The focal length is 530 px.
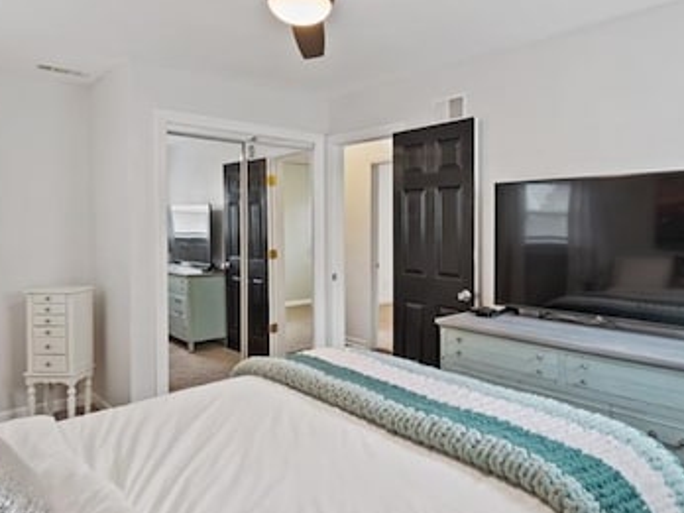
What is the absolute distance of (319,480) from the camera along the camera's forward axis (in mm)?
1411

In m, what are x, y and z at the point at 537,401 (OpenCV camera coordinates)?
(0.67, 0.49, 1.80)

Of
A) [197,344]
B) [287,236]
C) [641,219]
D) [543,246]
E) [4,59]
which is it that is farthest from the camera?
[197,344]

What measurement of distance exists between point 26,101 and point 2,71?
23 centimetres

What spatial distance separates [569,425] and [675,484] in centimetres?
30

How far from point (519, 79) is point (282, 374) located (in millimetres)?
2253

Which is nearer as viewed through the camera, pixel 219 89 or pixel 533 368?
pixel 533 368

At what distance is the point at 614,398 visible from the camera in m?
2.29

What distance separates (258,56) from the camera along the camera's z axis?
134 inches

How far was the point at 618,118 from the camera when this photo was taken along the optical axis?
270 centimetres

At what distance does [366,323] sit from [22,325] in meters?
3.05

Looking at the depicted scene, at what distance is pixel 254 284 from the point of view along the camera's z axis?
5.08 metres

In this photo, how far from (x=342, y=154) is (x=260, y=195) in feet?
2.80

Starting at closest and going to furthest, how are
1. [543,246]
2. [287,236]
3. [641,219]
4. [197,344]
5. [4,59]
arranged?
[641,219]
[543,246]
[4,59]
[287,236]
[197,344]

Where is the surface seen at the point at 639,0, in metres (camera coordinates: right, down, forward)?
(1.47, -1.26, 2.43)

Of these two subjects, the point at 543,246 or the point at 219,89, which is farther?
the point at 219,89

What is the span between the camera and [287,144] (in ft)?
14.7

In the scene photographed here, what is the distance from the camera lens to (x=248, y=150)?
4908 millimetres

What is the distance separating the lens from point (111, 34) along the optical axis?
3037 mm

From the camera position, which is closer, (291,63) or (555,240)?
(555,240)

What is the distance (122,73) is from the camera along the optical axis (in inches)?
142

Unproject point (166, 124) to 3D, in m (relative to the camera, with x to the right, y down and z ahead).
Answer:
(-1.19, -0.91, 3.68)

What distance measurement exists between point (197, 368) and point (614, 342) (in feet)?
12.6
